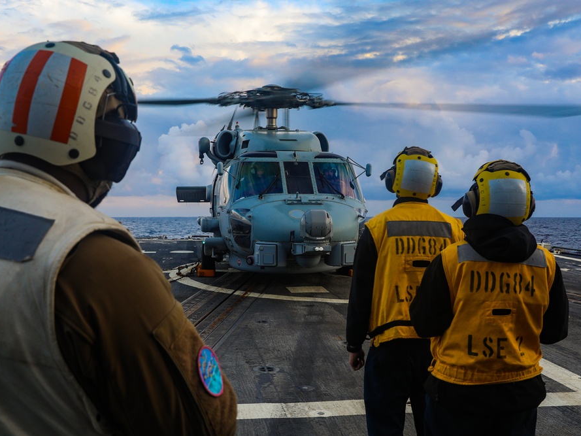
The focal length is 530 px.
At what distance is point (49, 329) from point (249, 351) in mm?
5173

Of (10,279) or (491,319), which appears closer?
(10,279)

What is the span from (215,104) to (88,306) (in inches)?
423

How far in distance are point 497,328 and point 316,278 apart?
9330 millimetres

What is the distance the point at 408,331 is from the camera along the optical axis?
10.8ft

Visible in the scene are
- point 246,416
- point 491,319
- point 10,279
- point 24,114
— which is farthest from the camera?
point 246,416

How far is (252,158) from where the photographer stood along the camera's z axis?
34.7 feet

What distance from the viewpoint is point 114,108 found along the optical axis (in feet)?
5.19

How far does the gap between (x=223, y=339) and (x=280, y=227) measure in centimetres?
324

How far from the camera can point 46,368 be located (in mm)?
1161

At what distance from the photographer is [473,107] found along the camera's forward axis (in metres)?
9.17

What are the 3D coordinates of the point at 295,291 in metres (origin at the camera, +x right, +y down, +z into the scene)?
(0.10, 1.42, 10.28)

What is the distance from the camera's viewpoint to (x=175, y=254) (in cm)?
1825

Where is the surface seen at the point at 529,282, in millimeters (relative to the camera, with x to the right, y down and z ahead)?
(1150, 312, 2585)

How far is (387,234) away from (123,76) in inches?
87.9

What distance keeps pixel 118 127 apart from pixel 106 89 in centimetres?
12

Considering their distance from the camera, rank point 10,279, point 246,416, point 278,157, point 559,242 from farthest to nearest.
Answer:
point 559,242 > point 278,157 > point 246,416 > point 10,279

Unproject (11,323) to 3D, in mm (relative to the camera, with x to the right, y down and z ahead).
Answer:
(-608, 229, 1141)

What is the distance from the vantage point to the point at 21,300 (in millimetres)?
1135

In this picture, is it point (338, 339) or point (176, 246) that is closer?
point (338, 339)

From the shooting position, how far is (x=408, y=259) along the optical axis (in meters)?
3.42

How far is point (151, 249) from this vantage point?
20.2 m

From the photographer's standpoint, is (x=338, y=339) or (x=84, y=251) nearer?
(x=84, y=251)
